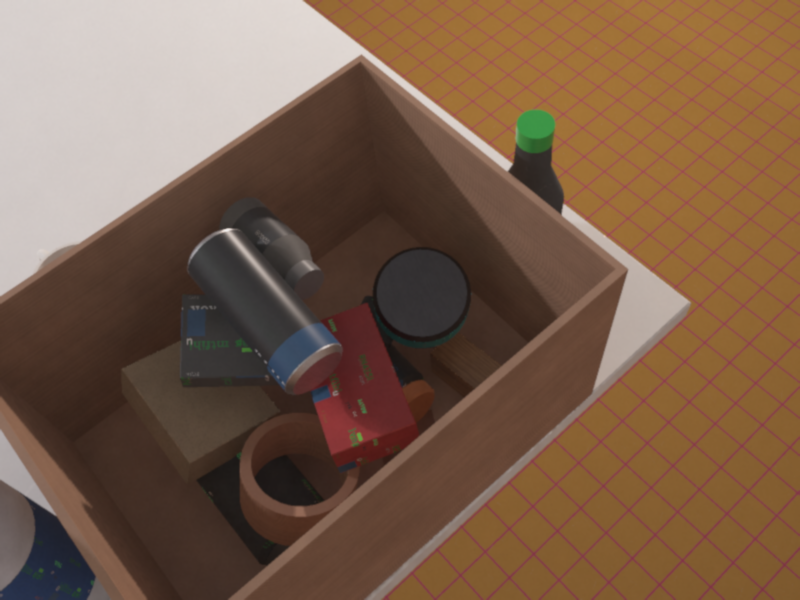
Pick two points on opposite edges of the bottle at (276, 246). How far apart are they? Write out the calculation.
Physical size ≈ 10.3 cm
Edge pixels: (230, 206), (321, 285)
Size in pixels = √((321 - 230)² + (285 - 206)²) = 121 px
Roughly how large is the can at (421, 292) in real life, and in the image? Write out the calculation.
Physical size ≈ 8.7 cm
Edge pixels: (421, 247), (421, 348)
Size in pixels = 348 - 247 = 101 px
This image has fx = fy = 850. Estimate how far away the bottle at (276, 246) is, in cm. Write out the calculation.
Depth = focal length × physical size / size in pixels = 850 × 10.3 / 121 = 72.4 cm
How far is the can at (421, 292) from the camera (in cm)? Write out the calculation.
Depth = focal length × physical size / size in pixels = 850 × 8.7 / 101 = 73.2 cm
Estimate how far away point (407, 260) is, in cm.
73.5
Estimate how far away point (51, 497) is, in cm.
55.2
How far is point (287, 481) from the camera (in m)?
0.702
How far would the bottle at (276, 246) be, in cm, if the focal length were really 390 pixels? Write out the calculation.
Depth = focal length × physical size / size in pixels = 390 × 10.3 / 121 = 33.2 cm
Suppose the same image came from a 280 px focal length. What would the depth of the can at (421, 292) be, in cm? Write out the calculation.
Depth = focal length × physical size / size in pixels = 280 × 8.7 / 101 = 24.1 cm
